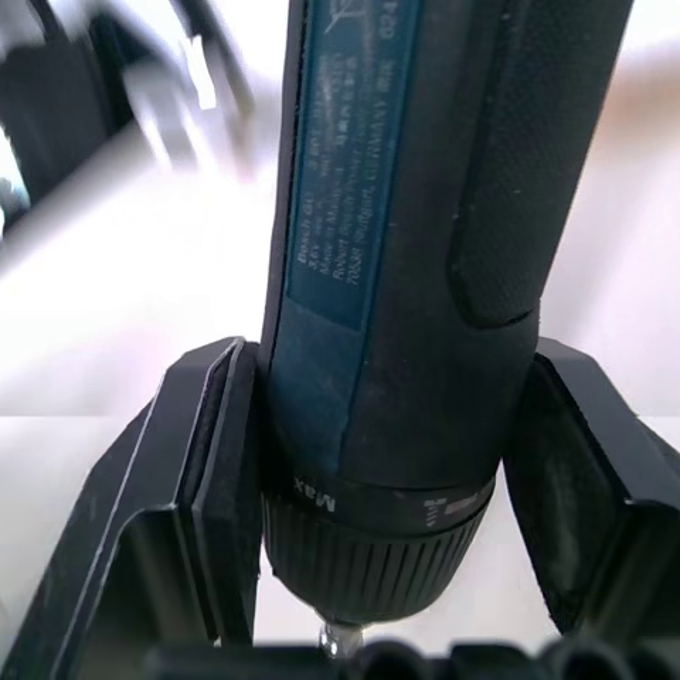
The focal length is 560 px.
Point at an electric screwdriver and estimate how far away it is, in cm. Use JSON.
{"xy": [439, 119], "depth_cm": 5.4}
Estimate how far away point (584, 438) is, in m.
0.064
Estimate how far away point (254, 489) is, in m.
0.073
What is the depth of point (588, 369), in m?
0.076
